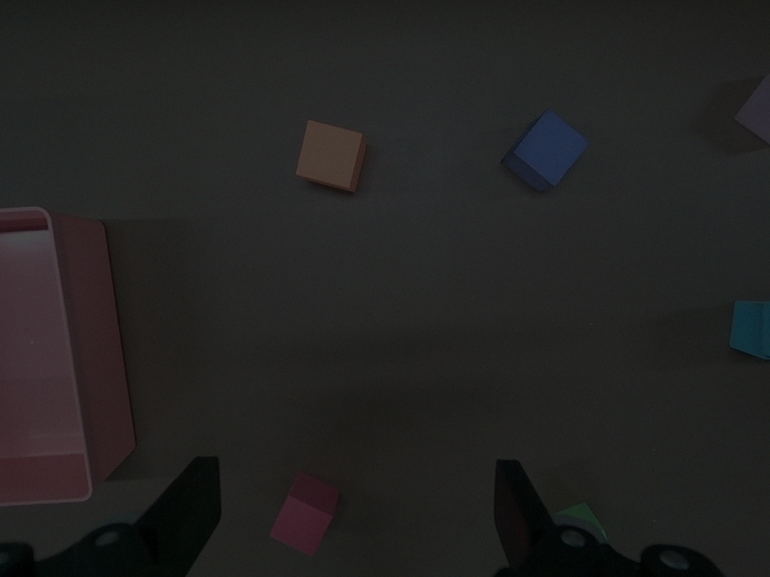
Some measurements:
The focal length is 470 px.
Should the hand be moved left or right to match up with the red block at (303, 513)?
Left

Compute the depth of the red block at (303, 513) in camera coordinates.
55.2 cm

